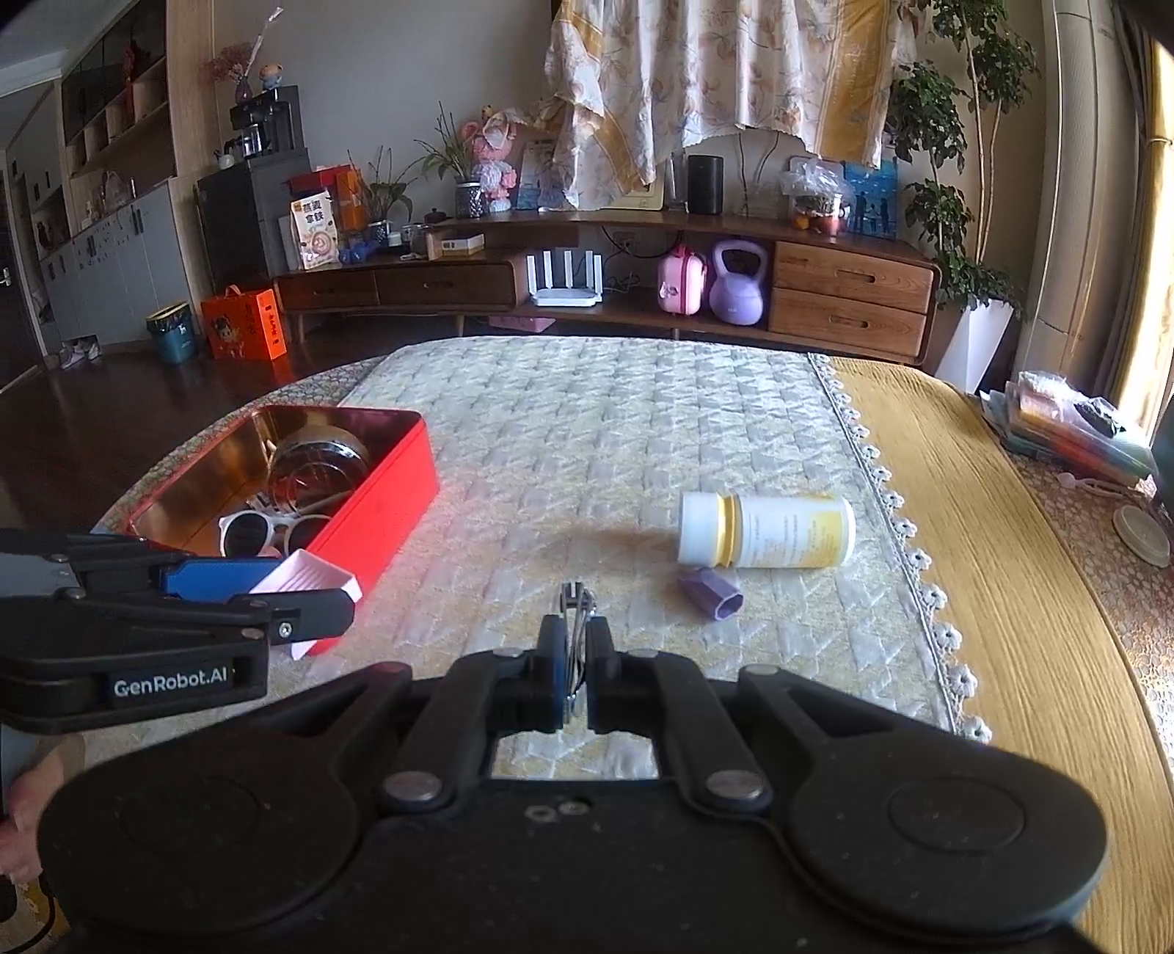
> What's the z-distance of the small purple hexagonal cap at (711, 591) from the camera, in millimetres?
The depth is 298 millimetres.
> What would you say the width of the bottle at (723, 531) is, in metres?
0.041 metres wide.
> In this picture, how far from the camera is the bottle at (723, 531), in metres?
The depth is 0.309 metres.
